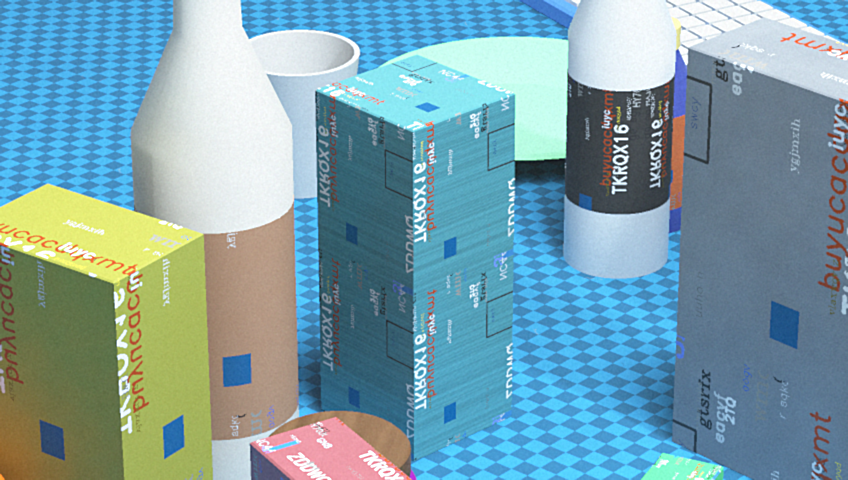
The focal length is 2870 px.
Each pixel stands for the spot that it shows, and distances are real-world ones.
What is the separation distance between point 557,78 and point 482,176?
0.482 metres

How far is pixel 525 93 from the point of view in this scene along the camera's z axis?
6.110 feet

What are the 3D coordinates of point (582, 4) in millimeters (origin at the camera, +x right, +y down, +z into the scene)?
(87, -130, 1581)

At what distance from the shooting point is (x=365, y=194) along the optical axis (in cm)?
140.3

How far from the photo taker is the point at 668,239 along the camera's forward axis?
1.673 metres

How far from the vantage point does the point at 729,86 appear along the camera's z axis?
1.352 metres

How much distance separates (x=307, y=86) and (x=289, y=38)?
6.9cm

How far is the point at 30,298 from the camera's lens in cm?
127.5

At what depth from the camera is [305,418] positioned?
1.242 metres

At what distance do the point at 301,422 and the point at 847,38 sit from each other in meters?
0.827

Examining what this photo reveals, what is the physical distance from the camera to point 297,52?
1.747 meters

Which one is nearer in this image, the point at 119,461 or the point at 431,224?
the point at 119,461

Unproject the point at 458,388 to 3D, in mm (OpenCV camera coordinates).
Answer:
(17, 75, 1444)

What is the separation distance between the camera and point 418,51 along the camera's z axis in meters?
1.887

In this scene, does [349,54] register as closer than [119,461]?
No

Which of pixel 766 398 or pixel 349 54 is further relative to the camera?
pixel 349 54

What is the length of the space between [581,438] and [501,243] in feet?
0.366
